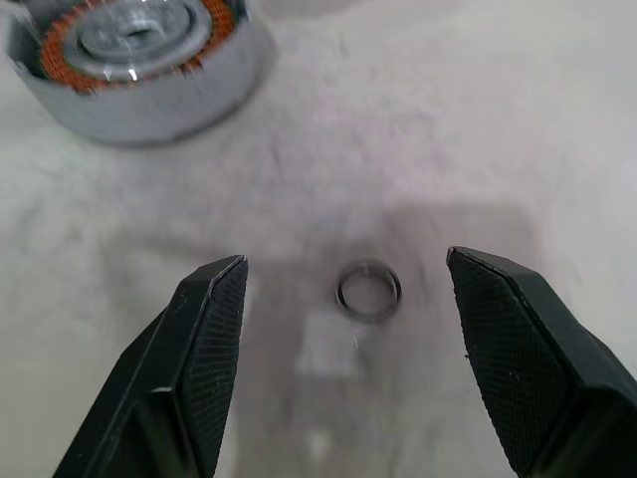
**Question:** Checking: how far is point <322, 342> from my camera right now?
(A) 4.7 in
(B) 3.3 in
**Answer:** (A)

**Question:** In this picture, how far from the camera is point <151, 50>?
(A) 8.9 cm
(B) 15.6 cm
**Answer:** (B)

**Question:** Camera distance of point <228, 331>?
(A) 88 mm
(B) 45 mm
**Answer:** (A)

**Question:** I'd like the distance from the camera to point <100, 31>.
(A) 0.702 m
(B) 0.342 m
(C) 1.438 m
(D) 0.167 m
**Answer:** (D)

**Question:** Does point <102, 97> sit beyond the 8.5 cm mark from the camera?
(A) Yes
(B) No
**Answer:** (A)

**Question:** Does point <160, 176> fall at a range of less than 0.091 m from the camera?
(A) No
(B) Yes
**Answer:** (A)

